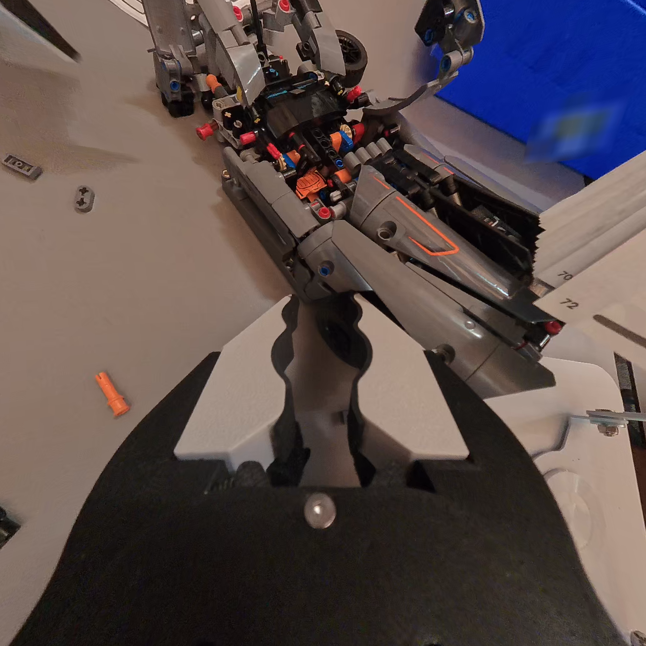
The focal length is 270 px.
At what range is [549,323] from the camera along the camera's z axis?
10.8cm

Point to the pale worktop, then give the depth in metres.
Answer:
(146, 279), 0.163 metres

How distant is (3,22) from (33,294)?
0.185 meters

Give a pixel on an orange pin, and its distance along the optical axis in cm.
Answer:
(111,395), 14.1 cm

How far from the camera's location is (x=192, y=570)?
4.2 cm

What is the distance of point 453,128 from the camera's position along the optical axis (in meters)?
0.260

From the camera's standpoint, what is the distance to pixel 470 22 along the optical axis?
0.415 ft

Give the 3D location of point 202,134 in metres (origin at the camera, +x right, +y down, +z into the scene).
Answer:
(-0.077, -0.119, 0.172)

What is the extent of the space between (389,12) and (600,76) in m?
0.201

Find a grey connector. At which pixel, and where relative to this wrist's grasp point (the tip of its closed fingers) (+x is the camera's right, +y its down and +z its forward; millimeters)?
(83, 198), offset (-141, -58, 7)

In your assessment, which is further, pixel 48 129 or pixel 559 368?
pixel 559 368

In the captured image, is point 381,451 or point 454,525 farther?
point 381,451

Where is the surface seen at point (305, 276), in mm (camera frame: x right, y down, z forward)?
(-11, -28, 162)

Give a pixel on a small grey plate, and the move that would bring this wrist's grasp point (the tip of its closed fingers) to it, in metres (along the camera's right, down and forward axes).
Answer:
[21,166], offset (-0.173, -0.075, 0.002)

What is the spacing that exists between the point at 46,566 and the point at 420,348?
194 mm

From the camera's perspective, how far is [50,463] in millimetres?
133

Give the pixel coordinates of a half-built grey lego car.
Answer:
[349, 195]

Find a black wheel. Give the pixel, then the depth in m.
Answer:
(337,337), 0.161 m

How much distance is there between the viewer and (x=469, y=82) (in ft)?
0.796

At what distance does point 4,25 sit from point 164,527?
1.027 feet

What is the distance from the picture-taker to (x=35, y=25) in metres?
0.117

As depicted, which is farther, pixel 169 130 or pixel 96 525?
pixel 169 130

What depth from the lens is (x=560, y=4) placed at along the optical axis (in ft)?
0.603
